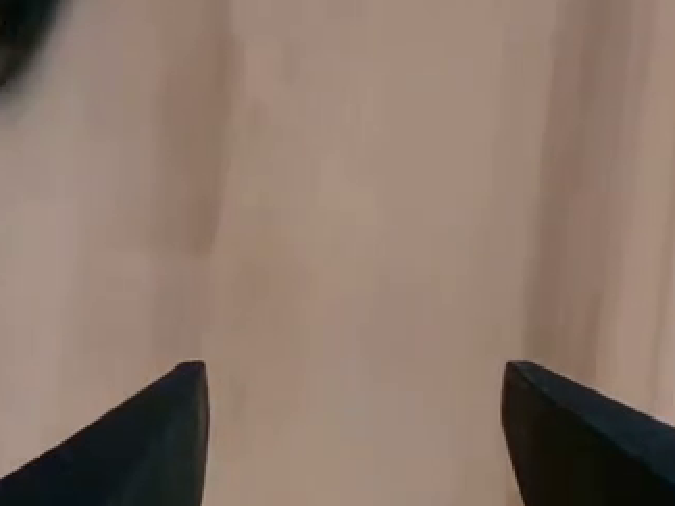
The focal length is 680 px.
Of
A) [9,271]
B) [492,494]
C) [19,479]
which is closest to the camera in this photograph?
[19,479]

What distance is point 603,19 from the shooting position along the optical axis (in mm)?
245

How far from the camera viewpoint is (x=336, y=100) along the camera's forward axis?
0.231 meters

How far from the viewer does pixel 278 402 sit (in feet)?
0.753

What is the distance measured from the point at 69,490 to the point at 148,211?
16.9 centimetres

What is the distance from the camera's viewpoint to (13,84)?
8.49 inches

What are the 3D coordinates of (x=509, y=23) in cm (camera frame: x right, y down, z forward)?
(5.9, -8.0, 24.0)

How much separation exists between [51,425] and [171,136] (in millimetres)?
104

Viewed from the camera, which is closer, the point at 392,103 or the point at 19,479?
the point at 19,479

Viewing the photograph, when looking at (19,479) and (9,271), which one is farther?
(9,271)

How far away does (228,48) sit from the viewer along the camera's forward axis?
0.741ft

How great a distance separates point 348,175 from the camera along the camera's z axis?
0.232m

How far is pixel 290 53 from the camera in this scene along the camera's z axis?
9.01 inches

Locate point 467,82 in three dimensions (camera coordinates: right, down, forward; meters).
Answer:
(0.045, -0.059, 0.238)

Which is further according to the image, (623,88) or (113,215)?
(623,88)

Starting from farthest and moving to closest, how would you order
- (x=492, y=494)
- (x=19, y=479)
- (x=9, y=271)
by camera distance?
1. (x=492, y=494)
2. (x=9, y=271)
3. (x=19, y=479)

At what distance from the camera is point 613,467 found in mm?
77

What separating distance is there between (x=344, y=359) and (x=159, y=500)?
158mm

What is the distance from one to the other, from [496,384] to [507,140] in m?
0.086

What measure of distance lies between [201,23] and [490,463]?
182 mm

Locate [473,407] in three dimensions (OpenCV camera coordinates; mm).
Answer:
(48, 55, 240)

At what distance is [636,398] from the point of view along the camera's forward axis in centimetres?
24.9

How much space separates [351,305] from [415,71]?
0.083m
